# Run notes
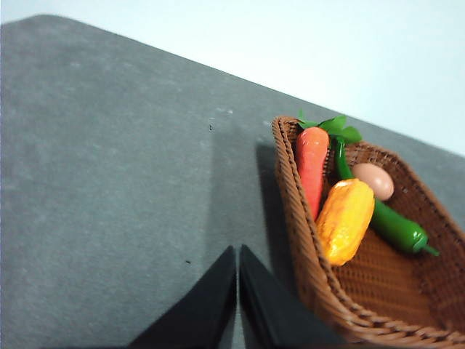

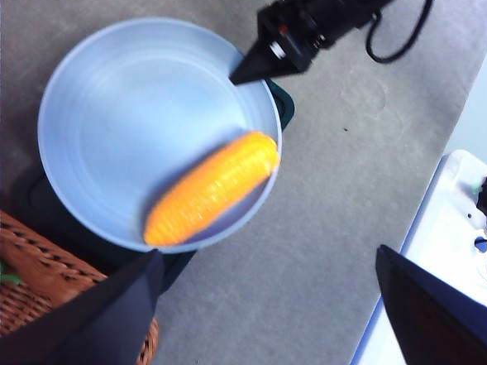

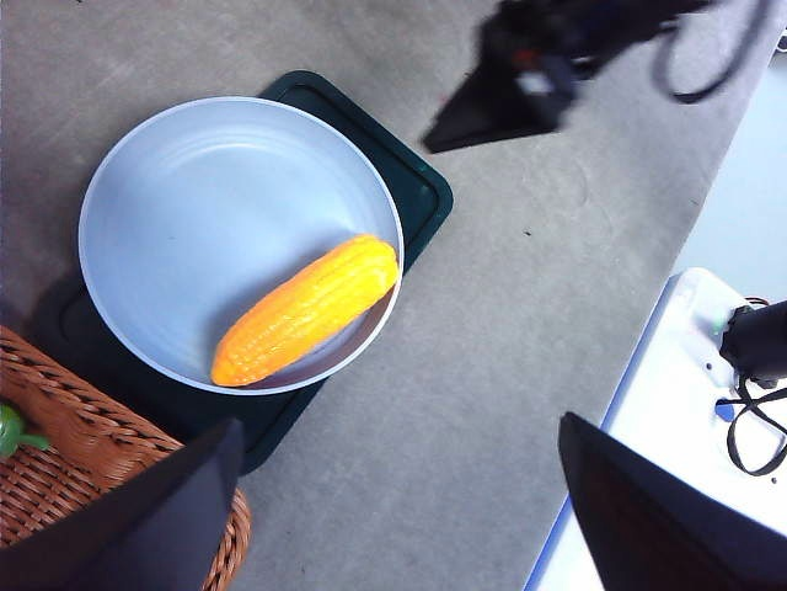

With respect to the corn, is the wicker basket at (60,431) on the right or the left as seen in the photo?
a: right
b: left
b
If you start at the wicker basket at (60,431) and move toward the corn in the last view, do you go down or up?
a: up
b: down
a
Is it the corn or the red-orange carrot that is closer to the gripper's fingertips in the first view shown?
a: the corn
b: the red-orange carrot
a
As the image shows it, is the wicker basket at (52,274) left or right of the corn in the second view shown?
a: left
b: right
a
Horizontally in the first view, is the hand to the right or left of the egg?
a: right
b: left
b
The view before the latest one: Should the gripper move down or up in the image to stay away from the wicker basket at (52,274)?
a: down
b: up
b
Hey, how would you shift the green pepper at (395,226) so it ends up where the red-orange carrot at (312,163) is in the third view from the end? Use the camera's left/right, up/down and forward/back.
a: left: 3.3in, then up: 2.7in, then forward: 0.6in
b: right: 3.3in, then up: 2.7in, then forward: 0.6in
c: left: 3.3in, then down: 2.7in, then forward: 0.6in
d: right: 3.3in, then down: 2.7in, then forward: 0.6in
a
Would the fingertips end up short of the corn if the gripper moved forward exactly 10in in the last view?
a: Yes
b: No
b
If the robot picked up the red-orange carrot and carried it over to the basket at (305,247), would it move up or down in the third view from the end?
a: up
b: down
b
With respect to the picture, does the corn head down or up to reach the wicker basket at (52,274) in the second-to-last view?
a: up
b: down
b
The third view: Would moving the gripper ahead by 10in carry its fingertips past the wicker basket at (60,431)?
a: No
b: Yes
b
